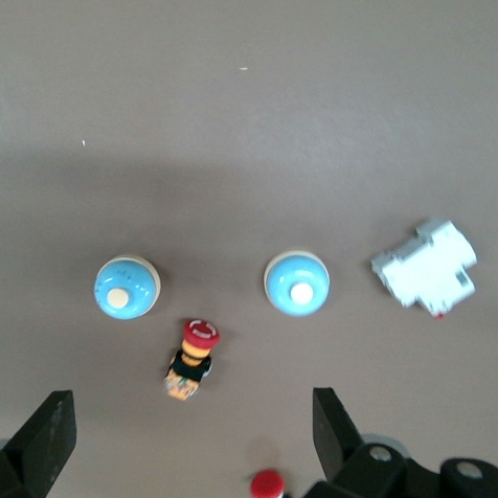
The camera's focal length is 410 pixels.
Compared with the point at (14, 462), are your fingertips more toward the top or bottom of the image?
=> The fingertips are closer to the top edge than the point at (14, 462).
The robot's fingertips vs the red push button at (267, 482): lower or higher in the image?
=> The robot's fingertips are higher in the image.
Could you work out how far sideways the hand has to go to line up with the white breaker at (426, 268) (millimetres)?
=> Compared with the fingertips, the white breaker at (426, 268) sits off to the side by 198 millimetres right.
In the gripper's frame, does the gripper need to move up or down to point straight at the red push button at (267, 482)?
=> In the gripper's frame, pointing straight at the red push button at (267, 482) requires the gripper to move down.
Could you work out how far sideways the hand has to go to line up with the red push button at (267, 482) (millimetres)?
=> Compared with the fingertips, the red push button at (267, 482) sits off to the side by 65 millimetres right.
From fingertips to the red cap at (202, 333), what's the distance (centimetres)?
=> The separation between the fingertips and the red cap at (202, 333) measures 23.6 centimetres.
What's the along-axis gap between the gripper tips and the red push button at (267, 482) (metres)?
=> In the pointing direction, the distance still to close between the jaws and the red push button at (267, 482) is 0.252 metres.
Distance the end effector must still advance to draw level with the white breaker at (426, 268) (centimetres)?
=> The approach-axis offset between the TCP and the white breaker at (426, 268) is 20.0 centimetres.
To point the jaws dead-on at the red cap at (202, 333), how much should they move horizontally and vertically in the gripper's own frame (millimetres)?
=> To line the gripper up with the red cap at (202, 333) in its own frame, it should move 4 millimetres left and 51 millimetres down.
